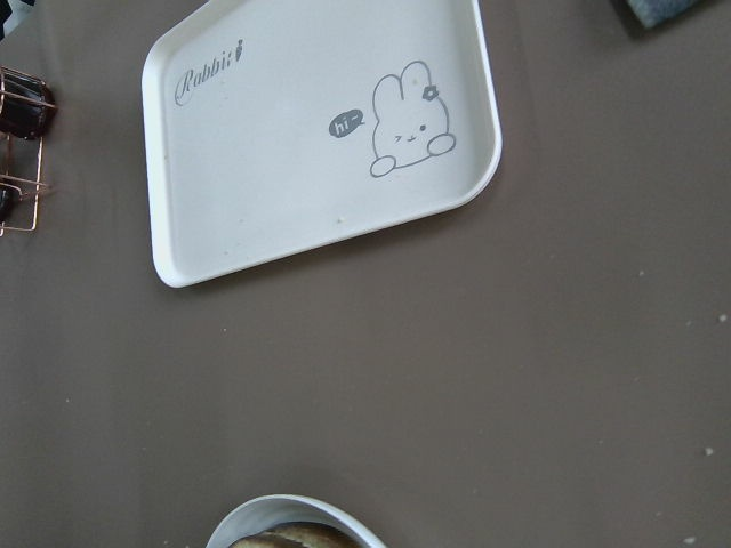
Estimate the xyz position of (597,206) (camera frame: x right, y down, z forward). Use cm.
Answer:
(11.5, -3.3, 26.4)

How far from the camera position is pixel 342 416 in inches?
13.60

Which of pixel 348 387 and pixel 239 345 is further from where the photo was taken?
pixel 239 345

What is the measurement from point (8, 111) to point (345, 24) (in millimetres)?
406

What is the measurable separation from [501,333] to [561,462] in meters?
0.07

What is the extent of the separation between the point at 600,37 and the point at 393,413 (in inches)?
9.32

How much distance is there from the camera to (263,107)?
400 mm

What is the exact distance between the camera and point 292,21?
0.39 metres

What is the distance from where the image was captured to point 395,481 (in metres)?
0.32

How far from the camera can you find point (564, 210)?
0.27 m

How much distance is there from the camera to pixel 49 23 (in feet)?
2.01

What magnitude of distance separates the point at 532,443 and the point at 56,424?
1.656 feet

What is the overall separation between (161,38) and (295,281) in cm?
26.0

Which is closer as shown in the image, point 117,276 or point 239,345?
point 239,345

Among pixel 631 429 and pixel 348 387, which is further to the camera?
pixel 348 387

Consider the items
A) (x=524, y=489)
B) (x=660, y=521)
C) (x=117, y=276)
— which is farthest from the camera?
(x=117, y=276)

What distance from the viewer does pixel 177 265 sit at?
0.44 metres

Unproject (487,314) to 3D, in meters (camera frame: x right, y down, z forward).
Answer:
(0.067, 0.023, 0.293)

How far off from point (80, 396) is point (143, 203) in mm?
210

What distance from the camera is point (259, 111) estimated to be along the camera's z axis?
0.40 meters

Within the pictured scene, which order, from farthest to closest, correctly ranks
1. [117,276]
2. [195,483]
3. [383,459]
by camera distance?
1. [117,276]
2. [195,483]
3. [383,459]

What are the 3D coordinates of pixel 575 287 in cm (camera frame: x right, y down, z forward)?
(10.6, 0.8, 26.8)

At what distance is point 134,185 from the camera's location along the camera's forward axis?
496mm
